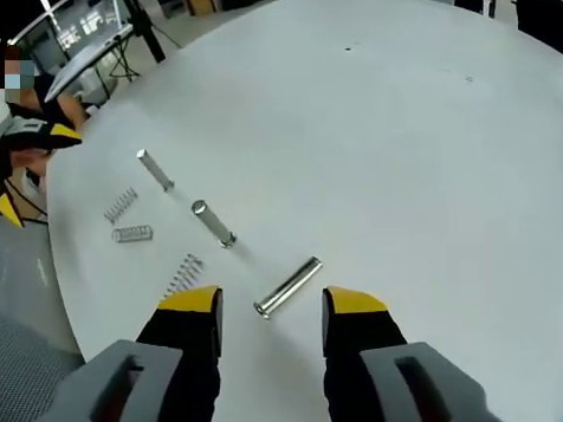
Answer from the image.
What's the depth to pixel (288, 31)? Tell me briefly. Looking through the camera, pixel (288, 31) is about 46.3 centimetres away.
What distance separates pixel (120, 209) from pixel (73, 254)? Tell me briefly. The distance of pixel (120, 209) from pixel (73, 254) is about 9.9 centimetres.
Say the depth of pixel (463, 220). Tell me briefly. Pixel (463, 220) appears at a camera distance of 17.6 centimetres.
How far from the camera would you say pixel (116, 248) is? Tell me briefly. In this image, the depth of pixel (116, 248) is roughly 23.7 centimetres.
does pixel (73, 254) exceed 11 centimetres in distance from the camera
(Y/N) Y.
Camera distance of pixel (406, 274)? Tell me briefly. Pixel (406, 274) lies at roughly 16.9 centimetres from the camera.
